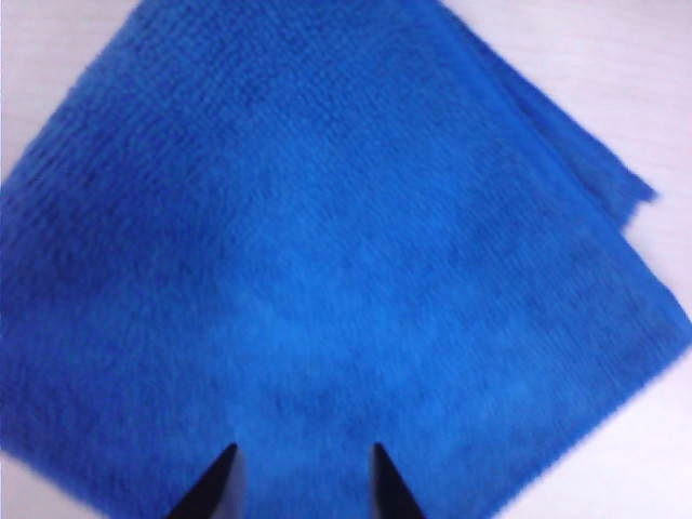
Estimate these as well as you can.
Advance the TCP 1 inch along its approach direction: would it remain short of the blue rag at (306, 235)? -> Yes.
